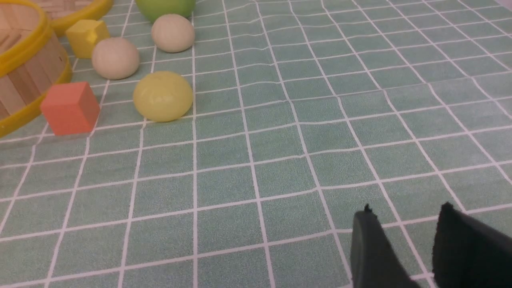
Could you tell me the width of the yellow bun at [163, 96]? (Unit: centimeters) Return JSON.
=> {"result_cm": 5.5}
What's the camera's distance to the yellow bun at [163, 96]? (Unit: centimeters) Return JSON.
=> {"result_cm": 33.4}
